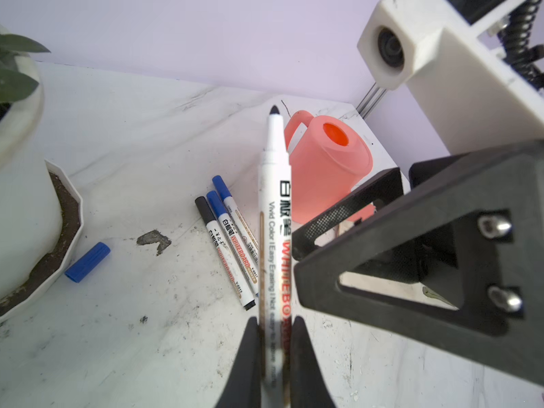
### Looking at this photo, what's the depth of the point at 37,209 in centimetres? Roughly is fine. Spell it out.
Seventeen centimetres.

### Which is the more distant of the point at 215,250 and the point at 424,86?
The point at 215,250.

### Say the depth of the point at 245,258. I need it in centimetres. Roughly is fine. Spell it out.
Twenty-seven centimetres.

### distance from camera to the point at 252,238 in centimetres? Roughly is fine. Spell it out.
Twenty-nine centimetres.

